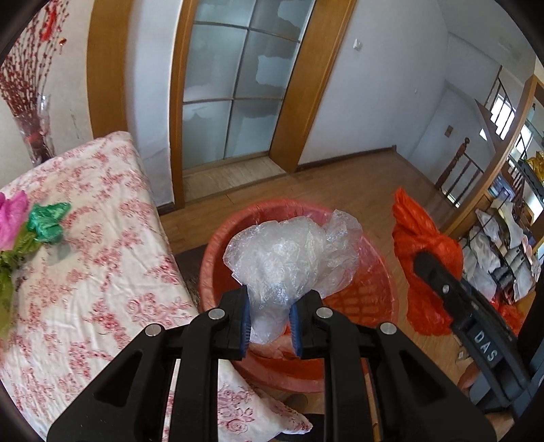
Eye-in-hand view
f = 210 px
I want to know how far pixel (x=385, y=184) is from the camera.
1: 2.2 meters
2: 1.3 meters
1: 2.2 meters
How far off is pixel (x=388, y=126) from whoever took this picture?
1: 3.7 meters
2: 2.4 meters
2: 2.4 meters
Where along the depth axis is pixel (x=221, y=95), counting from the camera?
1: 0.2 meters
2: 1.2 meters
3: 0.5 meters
2: 1.2 meters
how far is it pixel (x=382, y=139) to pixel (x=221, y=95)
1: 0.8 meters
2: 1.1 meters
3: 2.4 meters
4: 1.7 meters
3: 2.4 meters
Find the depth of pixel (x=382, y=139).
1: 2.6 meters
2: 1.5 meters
1: 2.6 meters
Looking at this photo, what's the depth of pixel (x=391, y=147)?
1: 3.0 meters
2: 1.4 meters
1: 3.0 meters
